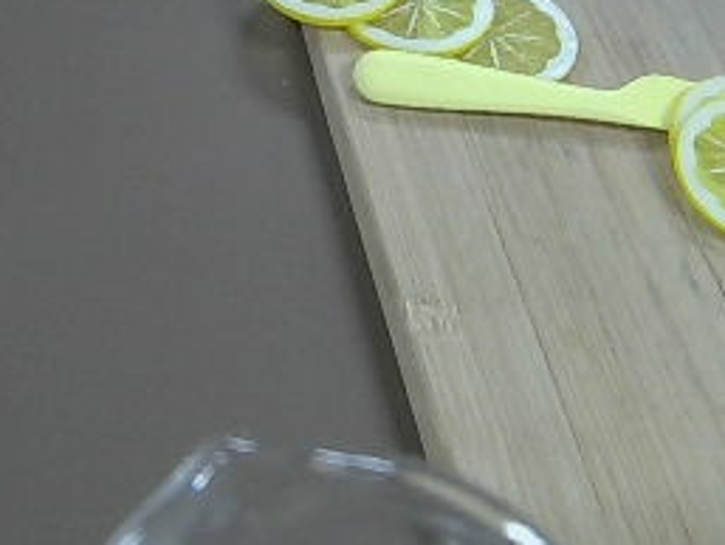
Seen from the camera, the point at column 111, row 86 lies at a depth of 47.8 cm.
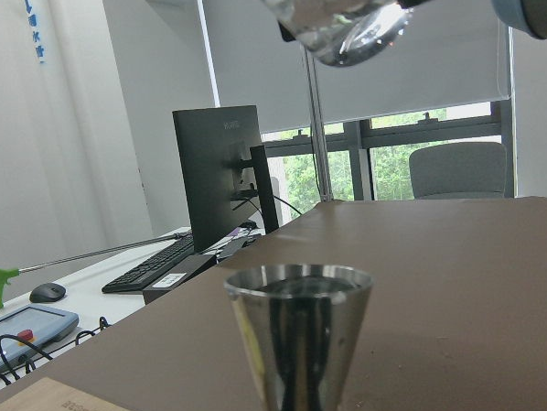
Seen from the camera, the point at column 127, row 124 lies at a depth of 234.9 cm.
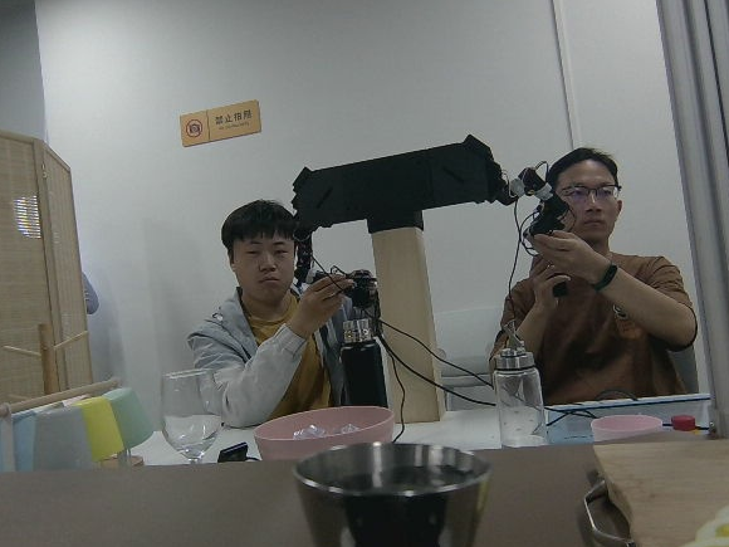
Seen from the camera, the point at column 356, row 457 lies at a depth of 32.5 cm.
